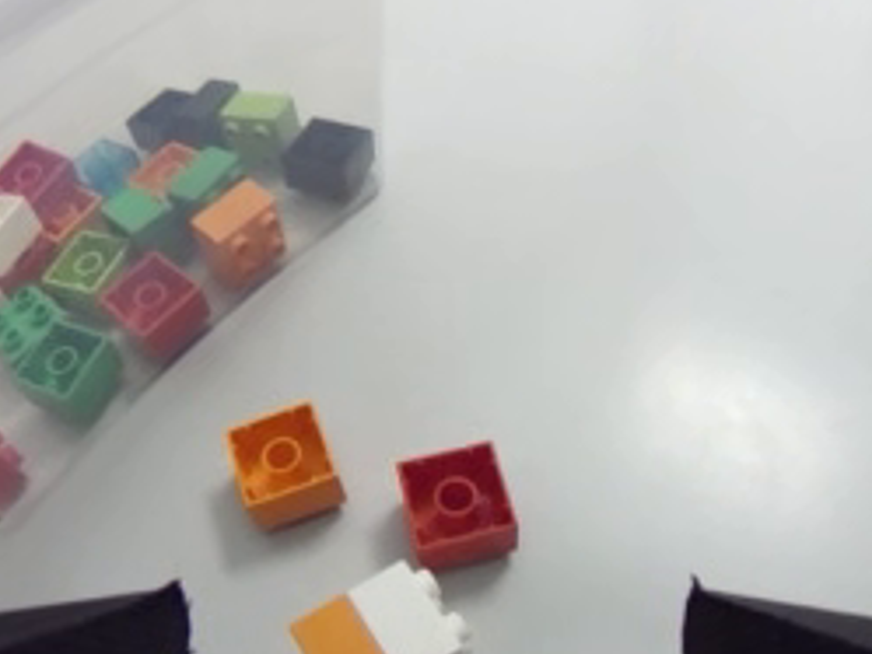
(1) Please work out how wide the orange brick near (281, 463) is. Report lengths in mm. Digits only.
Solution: 34
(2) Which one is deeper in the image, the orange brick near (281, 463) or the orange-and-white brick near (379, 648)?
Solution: orange brick
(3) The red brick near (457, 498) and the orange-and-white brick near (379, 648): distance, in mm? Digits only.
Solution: 60
